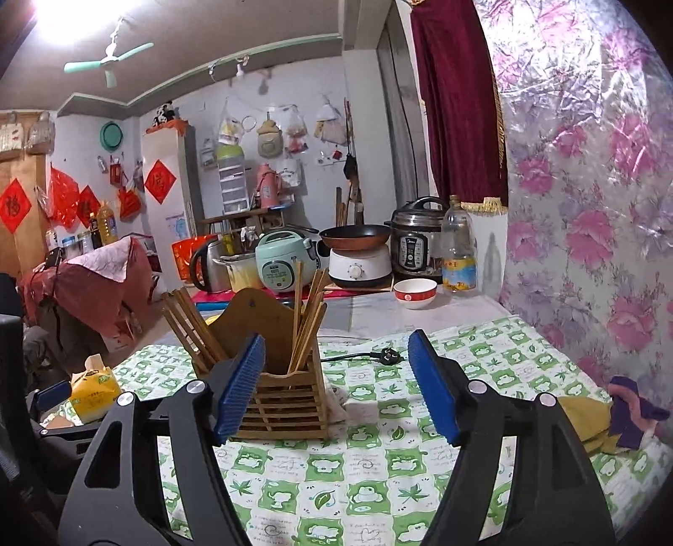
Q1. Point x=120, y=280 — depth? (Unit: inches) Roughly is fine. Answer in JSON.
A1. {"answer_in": 51}

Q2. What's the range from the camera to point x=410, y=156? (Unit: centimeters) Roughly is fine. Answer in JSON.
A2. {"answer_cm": 211}

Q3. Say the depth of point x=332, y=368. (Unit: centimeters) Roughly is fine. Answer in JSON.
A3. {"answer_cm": 45}

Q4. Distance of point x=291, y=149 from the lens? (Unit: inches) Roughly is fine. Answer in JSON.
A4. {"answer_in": 88}

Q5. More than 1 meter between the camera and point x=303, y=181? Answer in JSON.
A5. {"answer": true}

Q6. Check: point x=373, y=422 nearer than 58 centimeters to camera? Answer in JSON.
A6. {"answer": true}

